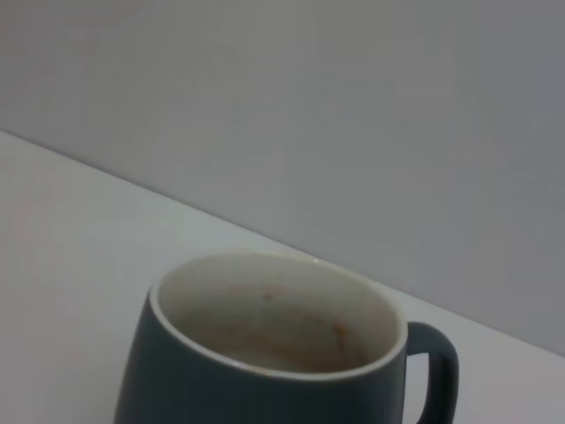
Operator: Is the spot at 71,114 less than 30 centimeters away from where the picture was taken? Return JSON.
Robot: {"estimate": false}
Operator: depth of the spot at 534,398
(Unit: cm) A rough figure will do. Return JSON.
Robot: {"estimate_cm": 32}
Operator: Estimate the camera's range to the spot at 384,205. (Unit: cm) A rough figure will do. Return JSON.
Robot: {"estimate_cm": 41}
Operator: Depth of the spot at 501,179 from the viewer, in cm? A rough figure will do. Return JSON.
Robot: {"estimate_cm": 35}
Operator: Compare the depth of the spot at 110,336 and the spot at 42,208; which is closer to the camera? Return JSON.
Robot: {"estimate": "spot at 110,336"}
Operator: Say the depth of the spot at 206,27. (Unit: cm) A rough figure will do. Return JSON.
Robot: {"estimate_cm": 47}
